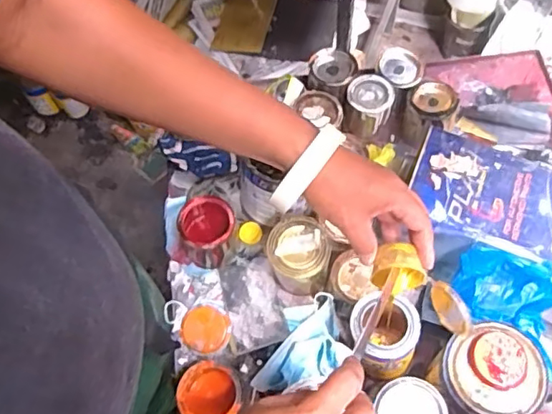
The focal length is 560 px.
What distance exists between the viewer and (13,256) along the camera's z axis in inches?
12.17

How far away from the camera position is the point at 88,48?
0.411 meters

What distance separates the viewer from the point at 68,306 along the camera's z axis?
34.0cm

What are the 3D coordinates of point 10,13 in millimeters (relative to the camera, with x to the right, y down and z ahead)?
(-181, -131, 384)

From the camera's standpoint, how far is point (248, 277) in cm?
73.8

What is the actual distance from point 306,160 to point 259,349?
13.14 inches

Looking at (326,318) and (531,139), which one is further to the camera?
(531,139)

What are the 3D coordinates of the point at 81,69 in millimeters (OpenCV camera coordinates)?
(-146, -103, 420)

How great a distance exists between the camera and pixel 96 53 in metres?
0.413

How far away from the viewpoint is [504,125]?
0.830 meters

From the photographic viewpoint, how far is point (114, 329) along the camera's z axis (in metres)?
0.386

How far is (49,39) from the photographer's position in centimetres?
40.5

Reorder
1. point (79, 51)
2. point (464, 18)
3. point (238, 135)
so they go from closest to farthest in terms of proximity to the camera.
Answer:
1. point (79, 51)
2. point (238, 135)
3. point (464, 18)

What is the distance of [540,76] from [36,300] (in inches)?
33.11

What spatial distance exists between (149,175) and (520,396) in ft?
4.364

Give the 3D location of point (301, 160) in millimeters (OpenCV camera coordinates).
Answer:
(21, -38, 455)

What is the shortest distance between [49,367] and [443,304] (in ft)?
1.039

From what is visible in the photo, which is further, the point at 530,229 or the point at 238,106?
the point at 530,229

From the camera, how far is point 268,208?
72.6 centimetres

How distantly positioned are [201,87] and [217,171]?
372 millimetres

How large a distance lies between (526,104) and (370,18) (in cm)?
119.7

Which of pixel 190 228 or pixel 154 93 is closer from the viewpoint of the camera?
pixel 154 93

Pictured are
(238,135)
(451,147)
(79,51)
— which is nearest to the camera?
(79,51)
